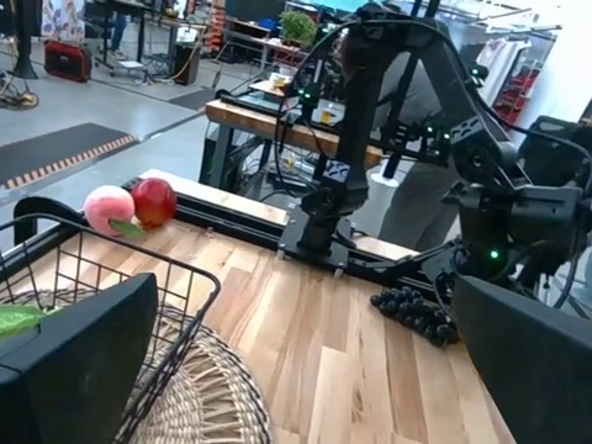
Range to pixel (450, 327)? ~60.6 centimeters.
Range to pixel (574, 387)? ~7.2 centimeters.
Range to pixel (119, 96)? ~451.8 centimeters.
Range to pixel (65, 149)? ~292.2 centimeters.
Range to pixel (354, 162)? ~66.2 centimeters.
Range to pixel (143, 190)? ~66.9 centimeters.
